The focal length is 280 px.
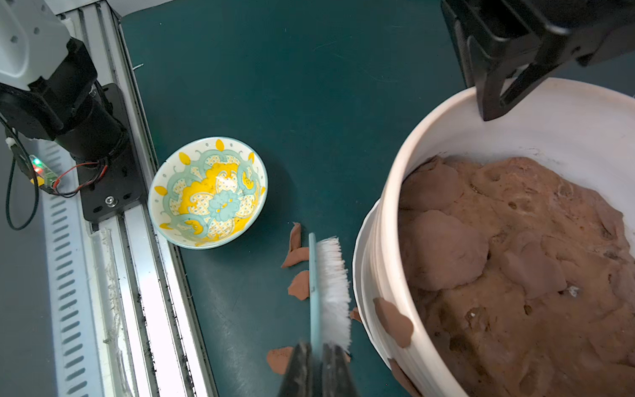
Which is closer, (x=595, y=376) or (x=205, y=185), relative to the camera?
(x=595, y=376)

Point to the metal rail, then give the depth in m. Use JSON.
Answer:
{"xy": [143, 305], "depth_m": 0.309}

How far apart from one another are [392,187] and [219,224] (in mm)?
241

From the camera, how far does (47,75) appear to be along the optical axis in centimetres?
24.5

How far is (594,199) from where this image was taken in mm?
224

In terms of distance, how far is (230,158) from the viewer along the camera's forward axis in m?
0.344

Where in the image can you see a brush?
[331, 288]

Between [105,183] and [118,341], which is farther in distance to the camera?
[105,183]

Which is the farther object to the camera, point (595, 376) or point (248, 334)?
point (248, 334)

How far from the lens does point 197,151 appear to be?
0.336 metres

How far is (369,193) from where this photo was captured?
1.179 feet

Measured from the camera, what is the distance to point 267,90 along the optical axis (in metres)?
0.438

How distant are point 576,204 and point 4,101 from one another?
0.489 metres

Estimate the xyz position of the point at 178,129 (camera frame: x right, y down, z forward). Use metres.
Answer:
(-0.203, -0.095, 0.410)

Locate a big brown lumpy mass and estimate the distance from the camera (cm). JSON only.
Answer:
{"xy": [533, 305], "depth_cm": 19.5}

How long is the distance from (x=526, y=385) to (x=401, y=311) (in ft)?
0.369

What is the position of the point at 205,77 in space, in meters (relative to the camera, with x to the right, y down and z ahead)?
(-0.182, -0.182, 0.454)

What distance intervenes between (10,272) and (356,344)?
1.347ft

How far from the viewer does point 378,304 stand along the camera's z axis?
0.149 meters

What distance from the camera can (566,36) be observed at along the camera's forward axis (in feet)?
0.388
